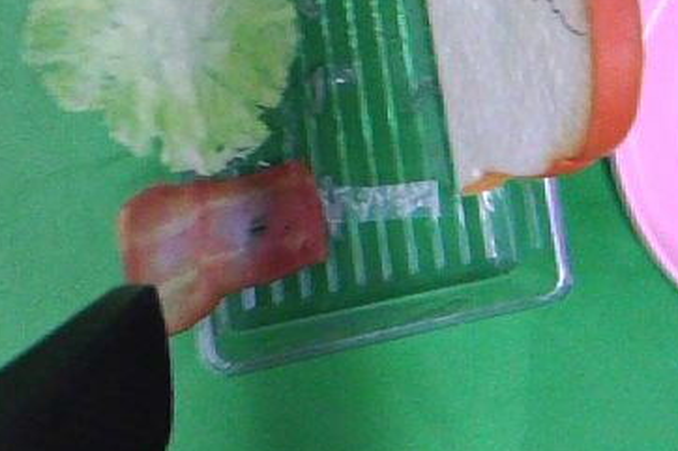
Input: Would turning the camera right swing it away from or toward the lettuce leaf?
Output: away from
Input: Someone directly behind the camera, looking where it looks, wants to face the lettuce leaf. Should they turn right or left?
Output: left
